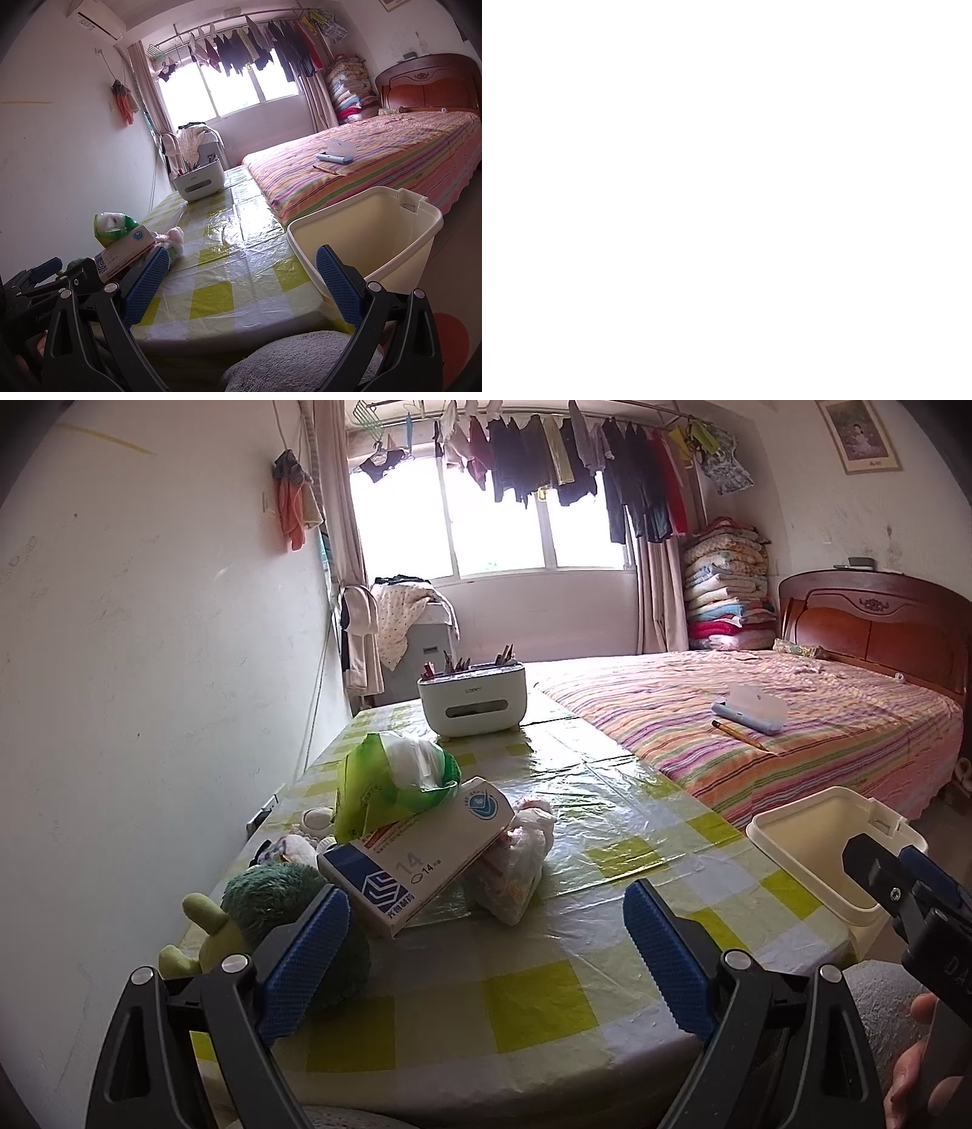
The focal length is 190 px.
Looking at this photo, is the cream bin at x=364, y=238 farther from the camera than the surface at x=299, y=111?

nope

Measure the straight-line distance from the green plastic bag at x=110, y=226 to the cream bin at x=364, y=238.

It's about 46.1 cm.

Work out how far the surface at x=346, y=236 is from the camera's viewpoint.

Somewhere near 28.9 cm.

How far back from the lens is the surface at x=189, y=243?

38.4 cm, roughly.

What depth does the camera see the green plastic bag at x=110, y=226 at?

The green plastic bag at x=110, y=226 sits about 26.0 cm away.

What's the depth of the surface at x=349, y=107 in this frame?

About 211.5 cm.

